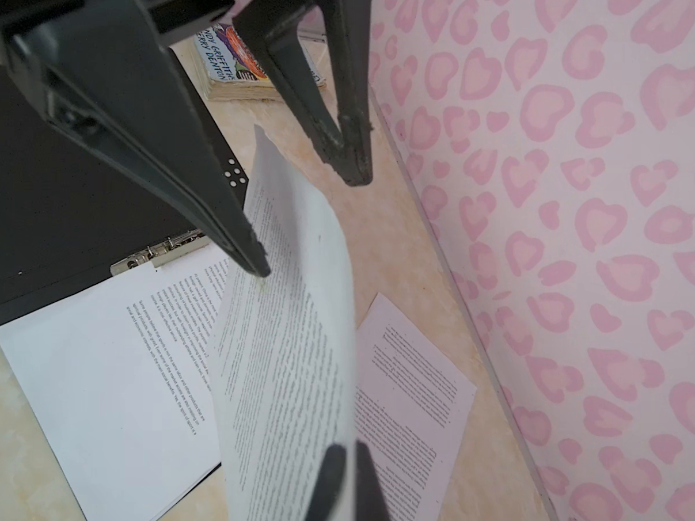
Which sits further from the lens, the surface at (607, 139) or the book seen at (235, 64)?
the book seen at (235, 64)
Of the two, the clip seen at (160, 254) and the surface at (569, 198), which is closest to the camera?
the clip seen at (160, 254)
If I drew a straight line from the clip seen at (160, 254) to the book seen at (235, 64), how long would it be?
about 11.7 in
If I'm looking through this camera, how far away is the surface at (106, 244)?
about 16.4 in
